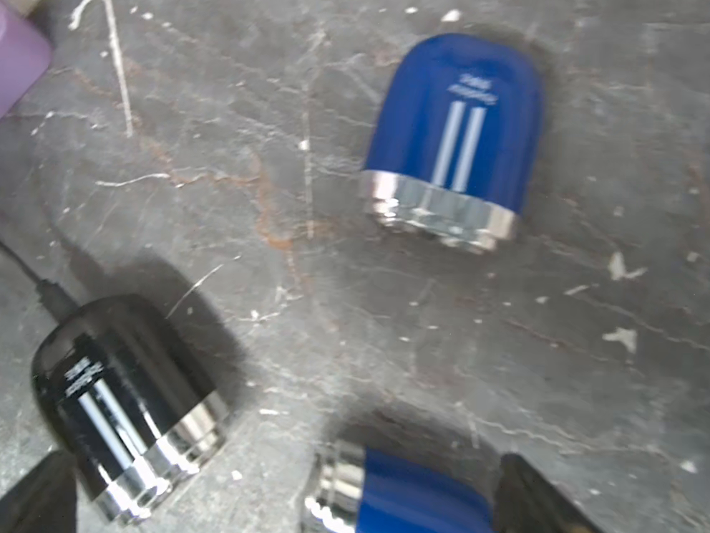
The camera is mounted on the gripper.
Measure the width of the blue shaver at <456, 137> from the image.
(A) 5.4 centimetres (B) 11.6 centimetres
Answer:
(A) 5.4 centimetres
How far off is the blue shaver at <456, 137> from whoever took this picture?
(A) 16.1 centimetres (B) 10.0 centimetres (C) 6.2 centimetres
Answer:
(A) 16.1 centimetres
